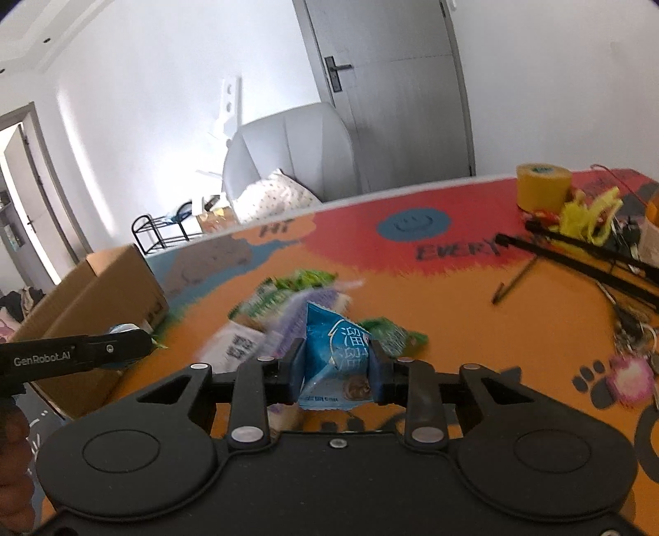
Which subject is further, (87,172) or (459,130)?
(87,172)

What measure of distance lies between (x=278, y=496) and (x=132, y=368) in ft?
1.111

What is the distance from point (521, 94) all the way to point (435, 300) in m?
1.156

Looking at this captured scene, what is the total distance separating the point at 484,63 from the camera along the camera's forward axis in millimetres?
1117

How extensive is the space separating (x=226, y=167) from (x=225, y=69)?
44.14 inches

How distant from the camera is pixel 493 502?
3.5 centimetres

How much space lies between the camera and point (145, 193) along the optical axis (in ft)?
6.794

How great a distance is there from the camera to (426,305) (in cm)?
26.2

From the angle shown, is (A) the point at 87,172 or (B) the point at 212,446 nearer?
(B) the point at 212,446

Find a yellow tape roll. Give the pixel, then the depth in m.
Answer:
[543, 185], 0.308 m

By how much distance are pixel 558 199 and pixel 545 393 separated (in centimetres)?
26.2

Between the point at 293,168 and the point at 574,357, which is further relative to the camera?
the point at 293,168

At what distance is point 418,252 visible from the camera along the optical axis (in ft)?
1.090

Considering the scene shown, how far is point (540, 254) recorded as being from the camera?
26.0 cm

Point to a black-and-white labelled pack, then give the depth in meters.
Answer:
(237, 346), 0.233 meters

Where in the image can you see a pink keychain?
(628, 377)

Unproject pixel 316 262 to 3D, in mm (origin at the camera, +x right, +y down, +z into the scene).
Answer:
(-26, -12, 368)

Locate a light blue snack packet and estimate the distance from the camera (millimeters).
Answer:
(335, 350), 129 millimeters

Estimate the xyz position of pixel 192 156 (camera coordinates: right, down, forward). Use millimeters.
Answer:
(-1038, -823, 1890)

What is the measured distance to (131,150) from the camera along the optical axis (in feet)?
6.108

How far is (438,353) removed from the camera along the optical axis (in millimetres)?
216
